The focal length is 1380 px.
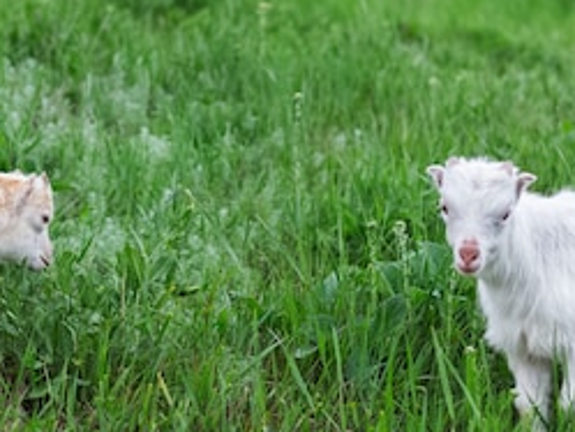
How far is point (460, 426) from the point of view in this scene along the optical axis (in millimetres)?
5028

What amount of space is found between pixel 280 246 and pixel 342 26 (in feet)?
13.5

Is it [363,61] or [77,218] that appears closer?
[77,218]

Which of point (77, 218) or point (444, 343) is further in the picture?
point (77, 218)

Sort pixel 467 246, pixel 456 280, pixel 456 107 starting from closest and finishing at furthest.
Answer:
pixel 467 246 < pixel 456 280 < pixel 456 107

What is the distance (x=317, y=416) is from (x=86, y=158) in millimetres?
2345

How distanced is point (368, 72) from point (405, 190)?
2.57 m

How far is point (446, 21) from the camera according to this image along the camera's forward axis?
34.9 feet

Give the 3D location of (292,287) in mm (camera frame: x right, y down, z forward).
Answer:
(19, 297, 5720)

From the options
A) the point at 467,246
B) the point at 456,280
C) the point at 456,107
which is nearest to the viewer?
the point at 467,246

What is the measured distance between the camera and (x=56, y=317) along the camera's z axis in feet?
16.8

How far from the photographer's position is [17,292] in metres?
5.33

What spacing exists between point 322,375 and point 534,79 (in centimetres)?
470

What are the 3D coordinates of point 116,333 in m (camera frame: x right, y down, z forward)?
(-0.64, 0.44, 5.13)

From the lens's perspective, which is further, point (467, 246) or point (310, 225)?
point (310, 225)

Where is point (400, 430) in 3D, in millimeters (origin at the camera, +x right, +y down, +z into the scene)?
(404, 768, 4936)

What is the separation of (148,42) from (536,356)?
4.58 meters

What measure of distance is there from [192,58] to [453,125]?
1.78m

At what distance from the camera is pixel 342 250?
591 centimetres

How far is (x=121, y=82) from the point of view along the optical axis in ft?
26.9

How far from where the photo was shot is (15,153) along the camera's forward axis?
6.64m

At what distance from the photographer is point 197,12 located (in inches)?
387

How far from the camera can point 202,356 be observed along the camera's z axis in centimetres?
510
